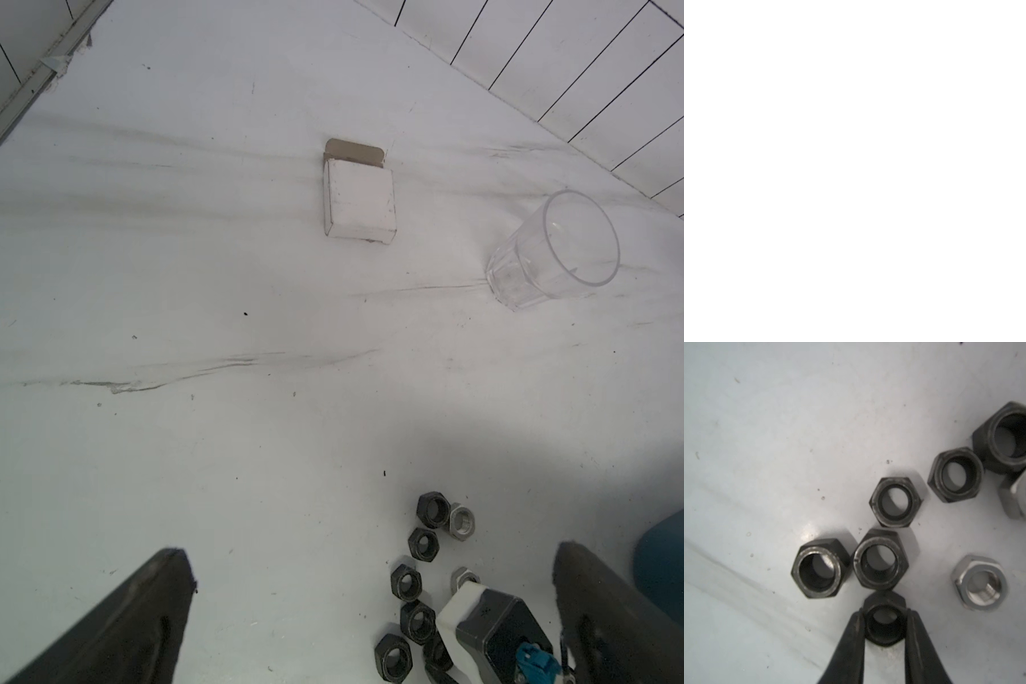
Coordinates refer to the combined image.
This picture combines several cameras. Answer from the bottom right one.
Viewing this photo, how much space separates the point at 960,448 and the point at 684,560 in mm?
145

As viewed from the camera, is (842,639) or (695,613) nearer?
(842,639)

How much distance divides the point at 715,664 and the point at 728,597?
0.04 meters

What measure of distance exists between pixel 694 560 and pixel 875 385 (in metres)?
0.12

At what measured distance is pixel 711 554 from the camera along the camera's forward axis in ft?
0.37

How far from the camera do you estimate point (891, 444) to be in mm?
88

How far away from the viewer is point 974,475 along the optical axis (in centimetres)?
7.4

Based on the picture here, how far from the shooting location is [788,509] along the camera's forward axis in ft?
0.33

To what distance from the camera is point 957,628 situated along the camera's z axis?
87mm

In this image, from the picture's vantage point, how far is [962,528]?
8.4cm

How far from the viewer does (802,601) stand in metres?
0.10

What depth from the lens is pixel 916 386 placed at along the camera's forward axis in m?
0.08

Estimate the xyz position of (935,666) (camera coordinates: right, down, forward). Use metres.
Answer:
(0.026, 0.046, 0.059)

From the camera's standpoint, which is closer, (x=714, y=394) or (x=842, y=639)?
(x=842, y=639)

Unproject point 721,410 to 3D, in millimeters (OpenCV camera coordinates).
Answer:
(-63, -46, 105)

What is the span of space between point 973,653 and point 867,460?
0.10m

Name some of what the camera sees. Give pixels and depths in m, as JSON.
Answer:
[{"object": "desktop", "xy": [722, 460], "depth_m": 0.107}]
